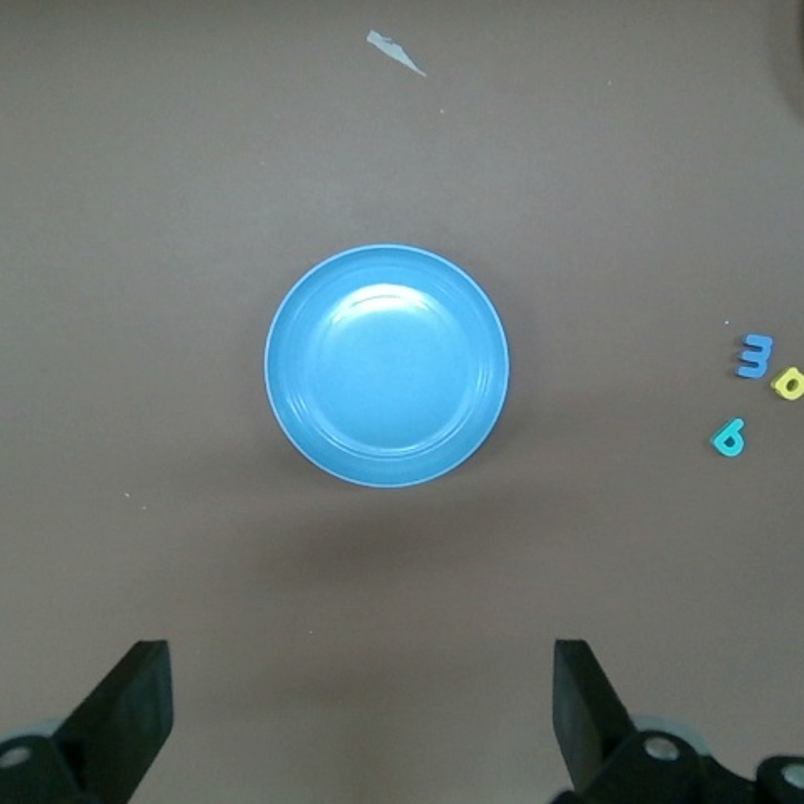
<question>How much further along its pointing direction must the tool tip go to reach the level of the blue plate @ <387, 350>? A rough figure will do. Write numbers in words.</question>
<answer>fifteen inches</answer>
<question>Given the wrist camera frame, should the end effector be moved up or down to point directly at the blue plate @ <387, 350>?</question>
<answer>up</answer>
